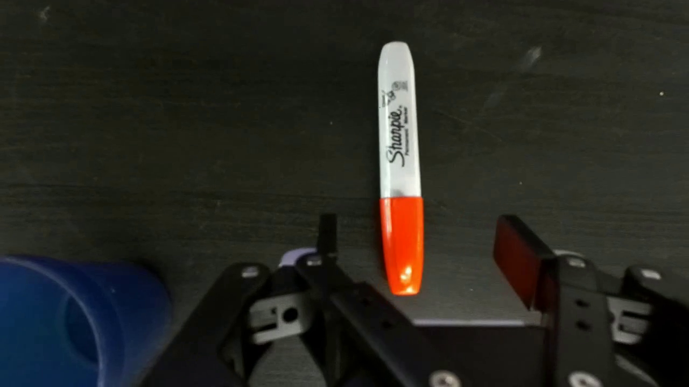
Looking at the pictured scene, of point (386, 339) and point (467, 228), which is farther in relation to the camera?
point (467, 228)

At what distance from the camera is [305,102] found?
0.732 feet

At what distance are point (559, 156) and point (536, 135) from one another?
18mm

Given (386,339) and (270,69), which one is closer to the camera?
(386,339)

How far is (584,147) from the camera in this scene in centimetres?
23.2

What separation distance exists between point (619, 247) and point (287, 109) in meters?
0.21

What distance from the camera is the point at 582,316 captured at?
0.09 m

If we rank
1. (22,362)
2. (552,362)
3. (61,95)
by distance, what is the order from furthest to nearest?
1. (61,95)
2. (22,362)
3. (552,362)

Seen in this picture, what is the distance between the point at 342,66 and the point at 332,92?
0.053ft

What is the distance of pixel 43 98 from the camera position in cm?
21.4

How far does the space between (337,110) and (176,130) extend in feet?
0.29

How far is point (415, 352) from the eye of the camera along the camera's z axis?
76 mm

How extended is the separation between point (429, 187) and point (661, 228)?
14.0 cm

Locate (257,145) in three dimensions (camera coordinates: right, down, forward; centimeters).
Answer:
(-5.0, -2.8, 21.9)

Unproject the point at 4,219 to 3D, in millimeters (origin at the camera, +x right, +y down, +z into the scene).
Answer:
(-180, 13, 208)

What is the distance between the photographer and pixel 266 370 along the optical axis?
211 millimetres

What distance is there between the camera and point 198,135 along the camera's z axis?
21.8cm

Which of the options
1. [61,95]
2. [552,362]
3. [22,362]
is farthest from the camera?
[61,95]

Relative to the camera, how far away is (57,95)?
0.703 ft

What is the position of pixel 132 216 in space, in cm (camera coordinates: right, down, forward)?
(-11.5, 1.1, 21.2)

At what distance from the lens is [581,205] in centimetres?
23.0

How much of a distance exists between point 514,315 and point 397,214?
0.295 feet

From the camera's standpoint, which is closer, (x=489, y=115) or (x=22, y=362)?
(x=22, y=362)
